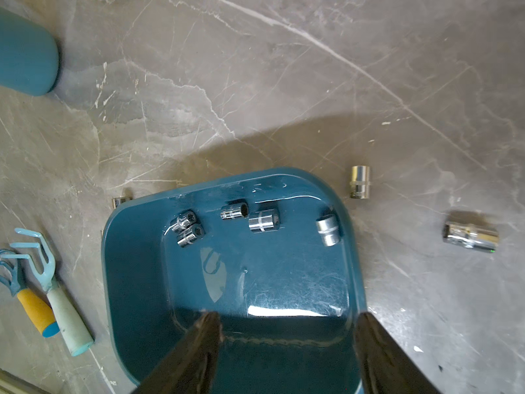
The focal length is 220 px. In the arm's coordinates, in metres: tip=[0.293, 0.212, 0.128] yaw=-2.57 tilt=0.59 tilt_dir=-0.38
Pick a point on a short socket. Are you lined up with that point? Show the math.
Short socket: pixel (327, 226)
Where the gripper would land: (327, 257)
Offset right in the picture ~ 0.003 m
Offset up in the picture ~ 0.029 m
Picture right, in the arm's axes = (cos(yaw), sin(yaw)) = (cos(-2.57), sin(-2.57)) = (-0.841, -0.541)
Picture up, in the arm's axes = (-sin(yaw), cos(yaw)) = (0.541, -0.841)
Move = offset right * picture right + offset up * picture up = 0.003 * (-0.841, -0.541) + 0.029 * (0.541, -0.841) = (0.013, -0.026) m
New position = tip + move = (0.293, 0.212) + (0.013, -0.026) = (0.306, 0.186) m
Distance to move = sqrt(0.013**2 + (-0.026)**2) = 0.029 m
Lined up (within 0.02 m)? 0.029 >= 0.02, so no
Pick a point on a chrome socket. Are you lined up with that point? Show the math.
Chrome socket: pixel (192, 234)
Where the gripper would land: (327, 257)
Offset right in the picture ~ -0.142 m
Offset up in the picture ~ 0.014 m
Picture right, in the arm's axes = (cos(yaw), sin(yaw)) = (cos(-2.57), sin(-2.57)) = (-0.841, -0.541)
Picture up, in the arm's axes = (-sin(yaw), cos(yaw)) = (0.541, -0.841)
Move = offset right * picture right + offset up * picture up = -0.142 * (-0.841, -0.541) + 0.014 * (0.541, -0.841) = (0.127, 0.065) m
New position = tip + move = (0.293, 0.212) + (0.127, 0.065) = (0.420, 0.277) m
Distance to move = sqrt(0.127**2 + 0.065**2) = 0.143 m
Lined up (within 0.02 m)? 0.143 >= 0.02, so no
